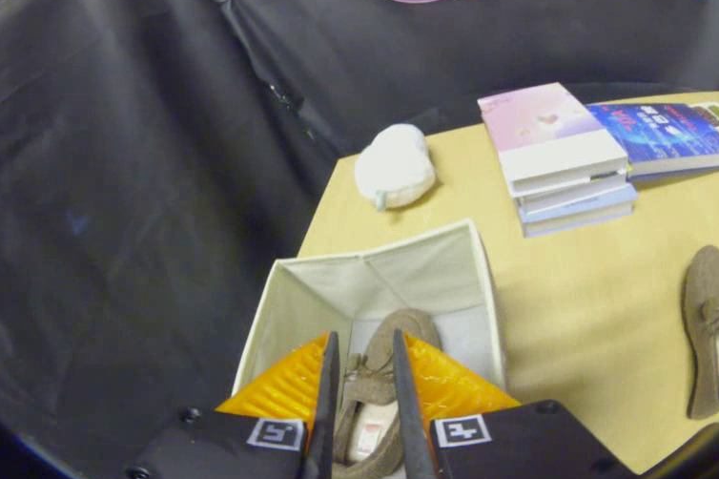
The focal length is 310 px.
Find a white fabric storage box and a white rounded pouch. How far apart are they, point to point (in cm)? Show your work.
White fabric storage box: at (420, 271), depth ≈ 27.6 cm
White rounded pouch: at (395, 167), depth ≈ 47.0 cm
Difference across the image ≈ 14.6 cm
Depth difference = 47.0 - 27.6 = 19.4 cm
Straight-line distance = √(difference across the image² + depth difference²) = √(14.6² + 19.4²) = 24.3 cm
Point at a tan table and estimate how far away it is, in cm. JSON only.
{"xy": [610, 293], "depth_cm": 27.4}
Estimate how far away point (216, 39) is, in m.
0.557
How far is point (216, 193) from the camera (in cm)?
57.0
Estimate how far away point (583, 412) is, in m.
0.200
